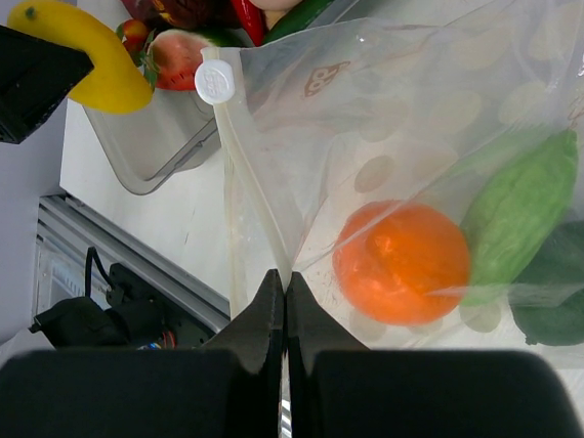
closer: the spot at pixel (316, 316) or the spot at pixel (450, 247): spot at pixel (316, 316)
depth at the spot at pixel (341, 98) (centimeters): 33.3
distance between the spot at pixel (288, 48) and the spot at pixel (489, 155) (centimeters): 17.4
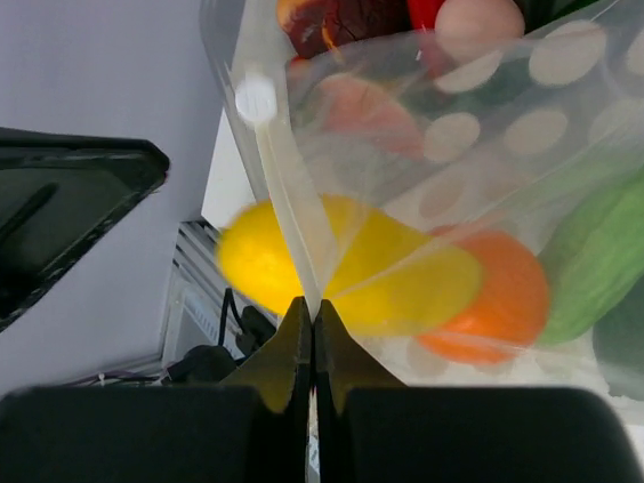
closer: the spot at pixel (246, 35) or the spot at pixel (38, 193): spot at pixel (38, 193)
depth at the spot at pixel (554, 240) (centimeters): 25.9
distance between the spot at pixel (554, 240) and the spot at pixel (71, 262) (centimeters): 24.7
